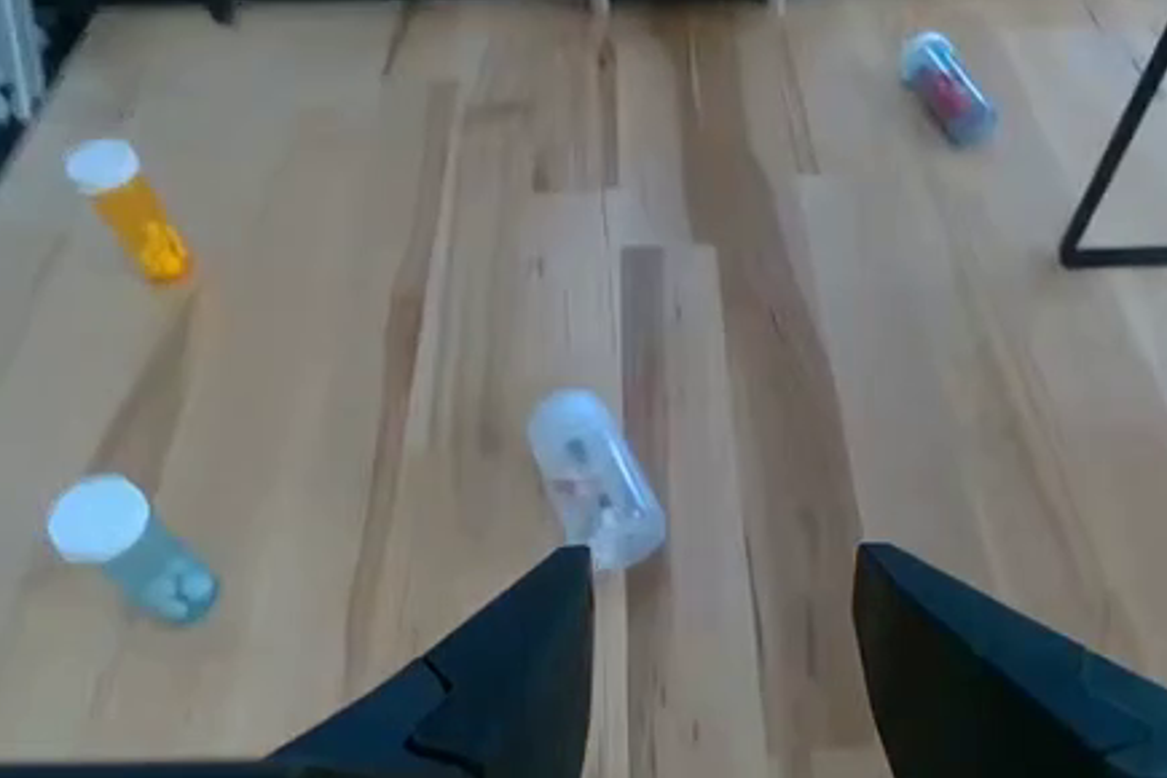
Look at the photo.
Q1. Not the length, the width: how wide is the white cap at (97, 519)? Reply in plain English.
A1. It's about 2.8 cm across.

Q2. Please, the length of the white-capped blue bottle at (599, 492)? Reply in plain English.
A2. Somewhere around 6.8 cm.

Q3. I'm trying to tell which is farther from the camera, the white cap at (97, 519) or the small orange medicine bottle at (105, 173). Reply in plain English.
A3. The small orange medicine bottle is the farther one.

